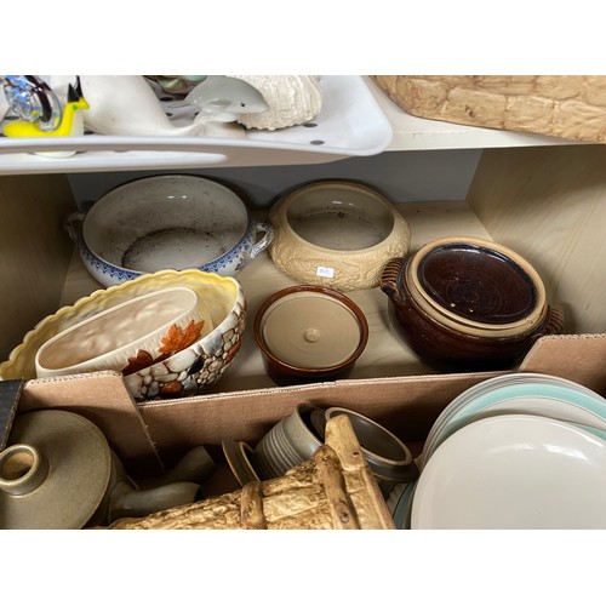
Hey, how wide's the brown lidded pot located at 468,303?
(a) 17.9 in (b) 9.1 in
(b)
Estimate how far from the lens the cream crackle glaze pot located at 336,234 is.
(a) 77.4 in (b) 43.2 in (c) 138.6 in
(b)
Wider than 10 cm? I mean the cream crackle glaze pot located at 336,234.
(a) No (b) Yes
(b)
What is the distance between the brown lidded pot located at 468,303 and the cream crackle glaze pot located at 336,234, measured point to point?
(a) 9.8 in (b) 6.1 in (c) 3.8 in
(a)
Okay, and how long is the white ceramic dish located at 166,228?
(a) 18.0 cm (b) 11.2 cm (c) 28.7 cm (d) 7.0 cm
(c)
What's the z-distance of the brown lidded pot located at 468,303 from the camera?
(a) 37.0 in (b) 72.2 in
(a)
